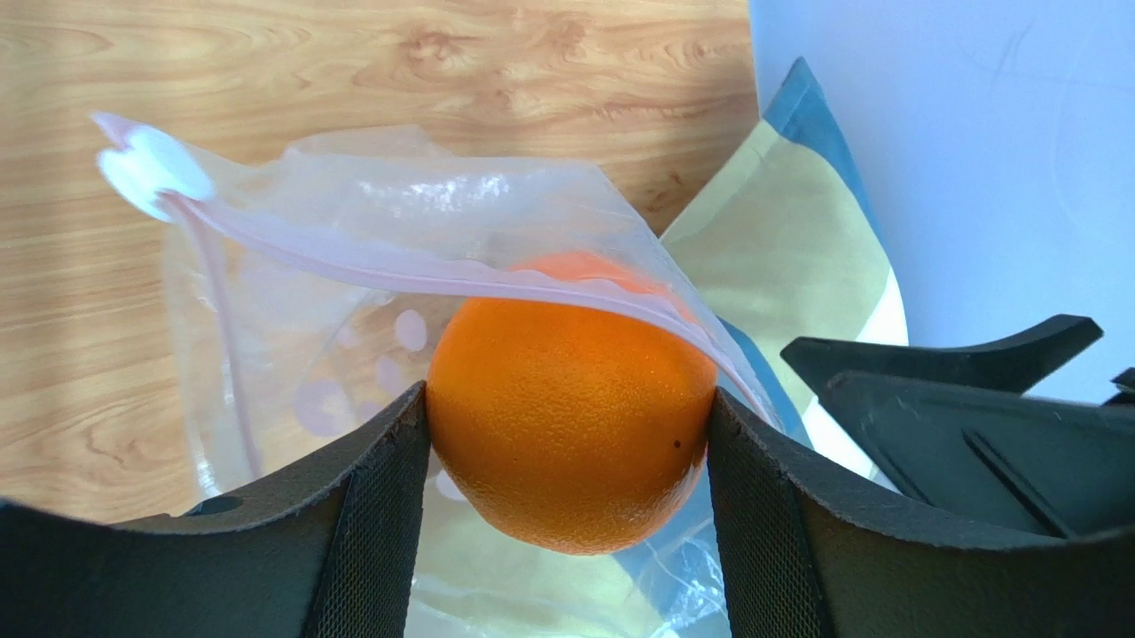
- Estimate the camera's range to the orange at pixel (569, 391).
(1) 23.7 centimeters (2) 11.9 centimeters (3) 94.4 centimeters (4) 47.3 centimeters
- (2)
- How wide is the orange at pixel (569, 391) from the gripper's point of view?
(1) 9.1 centimeters (2) 6.5 centimeters
- (2)
